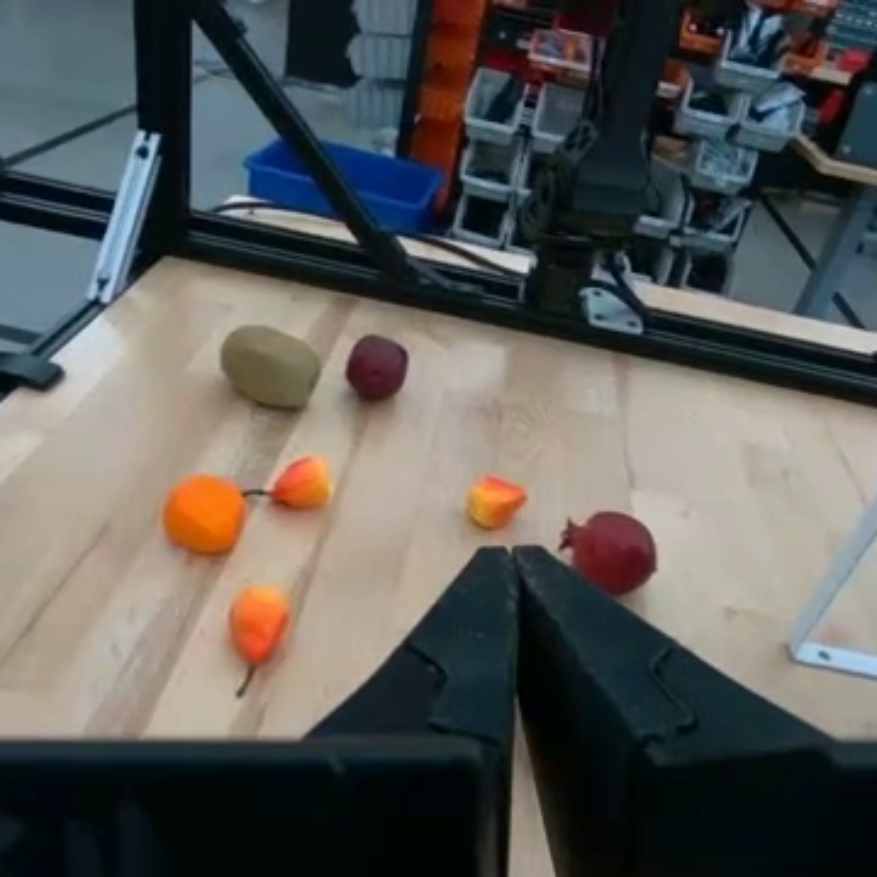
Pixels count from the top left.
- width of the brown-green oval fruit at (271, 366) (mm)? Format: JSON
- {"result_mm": 69}
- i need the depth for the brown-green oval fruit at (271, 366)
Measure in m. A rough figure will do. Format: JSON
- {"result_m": 0.54}
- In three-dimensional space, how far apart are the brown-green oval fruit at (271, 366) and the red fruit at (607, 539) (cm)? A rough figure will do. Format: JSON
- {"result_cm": 25}
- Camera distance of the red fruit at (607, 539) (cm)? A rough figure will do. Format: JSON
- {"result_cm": 44}
